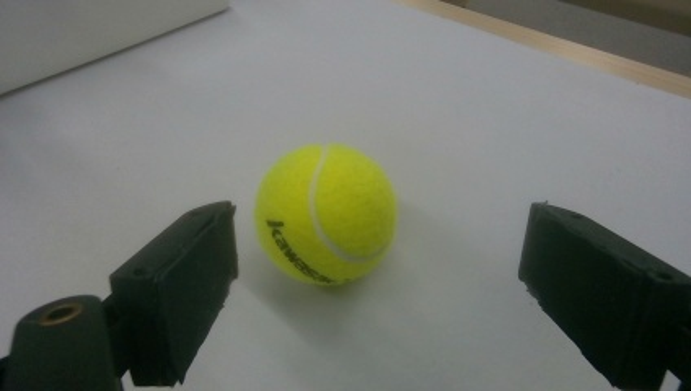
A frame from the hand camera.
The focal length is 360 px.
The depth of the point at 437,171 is 24.3 cm.
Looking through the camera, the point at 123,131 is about 26.1 cm away.
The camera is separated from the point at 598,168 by 25.0 cm.
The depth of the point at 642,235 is 21.4 cm.
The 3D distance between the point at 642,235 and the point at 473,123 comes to 13.2 cm.
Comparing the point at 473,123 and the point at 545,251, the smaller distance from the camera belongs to the point at 545,251.
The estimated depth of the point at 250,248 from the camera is 20.0 cm.
